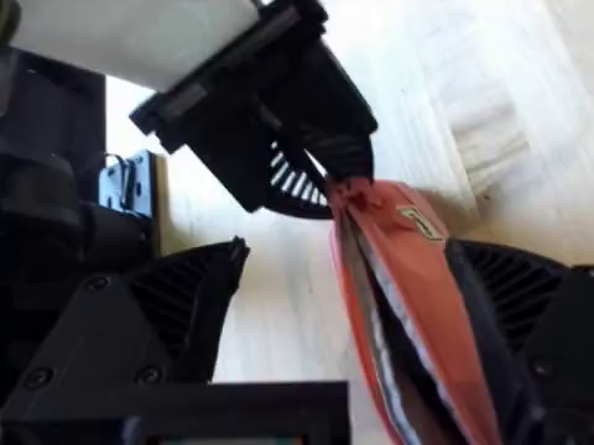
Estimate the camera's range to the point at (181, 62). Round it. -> 20 centimeters.
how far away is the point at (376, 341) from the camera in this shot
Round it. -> 23 centimeters.
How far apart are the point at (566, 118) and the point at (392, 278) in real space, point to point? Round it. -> 18 centimeters.
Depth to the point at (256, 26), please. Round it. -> 20 centimeters.
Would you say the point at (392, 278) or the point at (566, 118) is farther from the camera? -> The point at (566, 118).
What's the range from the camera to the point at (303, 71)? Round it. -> 21 centimeters.
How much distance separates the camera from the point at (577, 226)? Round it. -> 27 centimeters.
